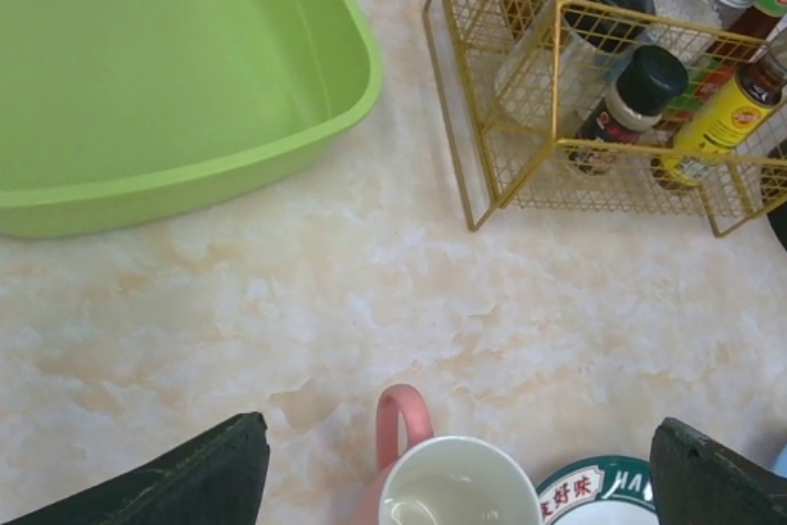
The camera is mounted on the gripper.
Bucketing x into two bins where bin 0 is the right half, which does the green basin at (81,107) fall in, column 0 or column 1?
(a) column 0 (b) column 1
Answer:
(b) column 1
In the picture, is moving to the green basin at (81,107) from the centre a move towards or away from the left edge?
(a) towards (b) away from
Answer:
(a) towards
